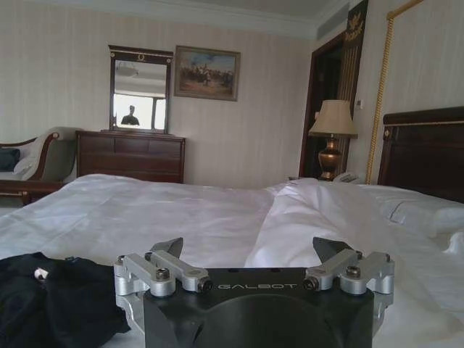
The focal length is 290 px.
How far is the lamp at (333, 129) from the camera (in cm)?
254.9
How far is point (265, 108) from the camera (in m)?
3.784
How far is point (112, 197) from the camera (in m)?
1.235
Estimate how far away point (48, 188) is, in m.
1.637
